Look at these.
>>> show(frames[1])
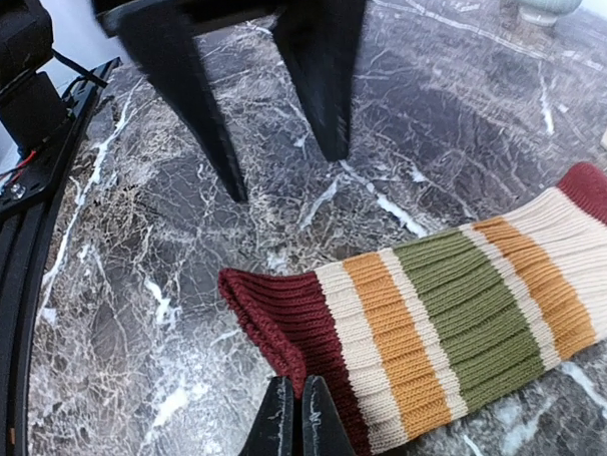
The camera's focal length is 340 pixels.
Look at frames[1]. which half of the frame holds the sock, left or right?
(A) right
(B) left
(A) right
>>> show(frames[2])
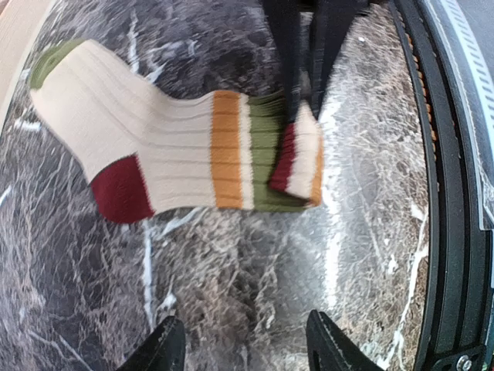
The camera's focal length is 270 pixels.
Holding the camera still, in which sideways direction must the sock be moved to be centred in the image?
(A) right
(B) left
(A) right
